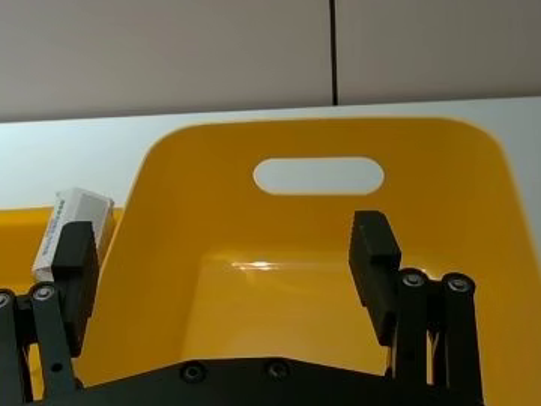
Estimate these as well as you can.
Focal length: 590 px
Query: Could you estimate how far the spot at (72, 315) is from the camera (inches)?
Result: 5.8 inches
Query: What's the distance from my viewpoint to the spot at (463, 92) (inches)?
Result: 21.1 inches
Query: I'd like to know how much farther the spot at (113, 71) is than the spot at (105, 221) from where the camera is. In inches, please.
Result: 7.8 inches
Query: the camera and the spot at (320, 248) more than 10 inches apart? (Y/N)
Result: Y
Query: Please give distance of the spot at (105, 221) from the spot at (113, 71). In inches, please.
Result: 9.6 inches
Query: From this vantage point, how far off is the spot at (490, 163) (inches)?
Result: 12.8 inches
Query: Length of the straight line joining the spot at (320, 248) and the spot at (389, 217) (inches)?
Result: 2.2 inches
